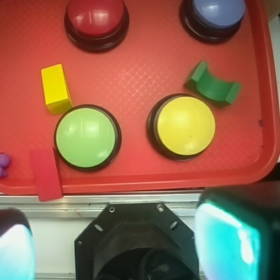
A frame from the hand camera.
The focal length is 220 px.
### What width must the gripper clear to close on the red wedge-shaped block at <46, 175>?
3.1cm

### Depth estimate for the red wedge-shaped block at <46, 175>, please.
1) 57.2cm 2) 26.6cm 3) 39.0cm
2

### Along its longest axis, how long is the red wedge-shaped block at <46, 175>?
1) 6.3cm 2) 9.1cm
1

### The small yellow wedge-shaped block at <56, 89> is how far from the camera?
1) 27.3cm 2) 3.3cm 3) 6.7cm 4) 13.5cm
1

